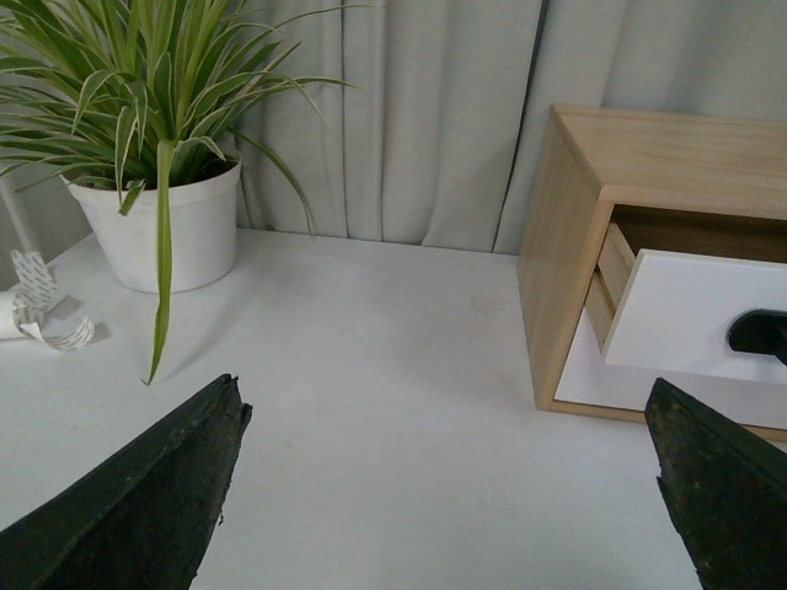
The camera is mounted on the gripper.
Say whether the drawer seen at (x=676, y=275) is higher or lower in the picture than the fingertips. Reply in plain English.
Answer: In the picture, the drawer seen at (x=676, y=275) appears higher than the fingertips.
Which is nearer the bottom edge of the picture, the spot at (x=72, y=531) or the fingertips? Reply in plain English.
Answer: The spot at (x=72, y=531) is nearer the bottom of the picture than the fingertips.
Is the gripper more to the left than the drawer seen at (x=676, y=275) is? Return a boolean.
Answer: true
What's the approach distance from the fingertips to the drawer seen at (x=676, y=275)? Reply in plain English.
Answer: Along where the gripper points, the separation between its tips and the drawer seen at (x=676, y=275) is 6.3 in.
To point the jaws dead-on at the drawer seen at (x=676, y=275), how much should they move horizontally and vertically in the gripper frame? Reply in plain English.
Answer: In the end effector's frame, pointing the fingers straight at the drawer seen at (x=676, y=275) calls for a shift of 5.8 in to the right and 2.2 in down.
